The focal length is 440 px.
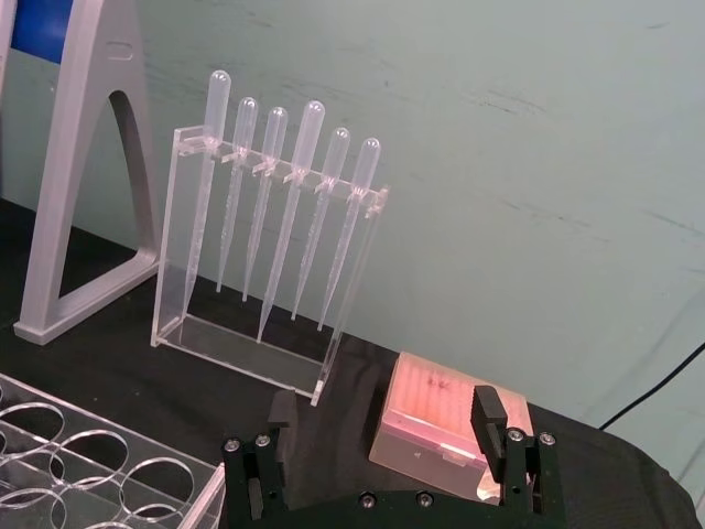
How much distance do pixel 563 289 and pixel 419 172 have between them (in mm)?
303

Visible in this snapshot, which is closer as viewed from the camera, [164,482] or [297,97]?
[164,482]

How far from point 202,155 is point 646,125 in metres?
0.586

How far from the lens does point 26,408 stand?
28.6 centimetres

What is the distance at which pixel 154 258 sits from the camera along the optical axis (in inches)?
18.36

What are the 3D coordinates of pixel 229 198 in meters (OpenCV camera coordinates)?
(-0.093, -0.051, 0.331)

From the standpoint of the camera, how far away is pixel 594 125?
598 millimetres

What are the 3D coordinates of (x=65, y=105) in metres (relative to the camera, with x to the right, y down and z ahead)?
(-0.200, -0.112, 0.300)

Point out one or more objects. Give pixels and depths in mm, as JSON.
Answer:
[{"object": "pink box", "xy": [442, 412], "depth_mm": 327}]

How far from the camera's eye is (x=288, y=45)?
661 mm

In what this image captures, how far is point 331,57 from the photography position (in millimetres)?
652

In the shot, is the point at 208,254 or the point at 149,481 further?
the point at 208,254

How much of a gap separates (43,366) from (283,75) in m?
0.530

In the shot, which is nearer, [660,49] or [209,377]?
[209,377]

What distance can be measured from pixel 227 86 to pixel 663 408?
857 millimetres

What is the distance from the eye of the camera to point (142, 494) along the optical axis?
25.6 cm

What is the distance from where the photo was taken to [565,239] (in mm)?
670

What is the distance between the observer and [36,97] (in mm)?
804
